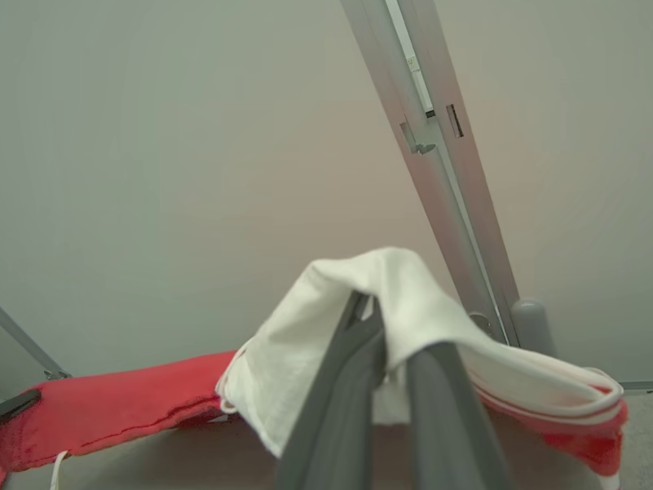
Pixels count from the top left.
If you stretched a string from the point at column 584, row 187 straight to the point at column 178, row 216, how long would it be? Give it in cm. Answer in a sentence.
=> As the crow flies, the point at column 584, row 187 to the point at column 178, row 216 is 52.1cm.
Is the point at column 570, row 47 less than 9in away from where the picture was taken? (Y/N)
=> N
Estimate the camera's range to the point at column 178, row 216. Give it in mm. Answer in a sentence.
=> Measured from the camera, the point at column 178, row 216 is 602mm away.
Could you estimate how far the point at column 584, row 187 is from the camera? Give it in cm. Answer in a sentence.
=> From the viewpoint of this photo, the point at column 584, row 187 is 37.5cm away.
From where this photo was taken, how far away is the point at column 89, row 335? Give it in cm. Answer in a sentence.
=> The point at column 89, row 335 is at a depth of 87.9cm.
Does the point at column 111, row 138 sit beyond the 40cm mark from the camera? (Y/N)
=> Y
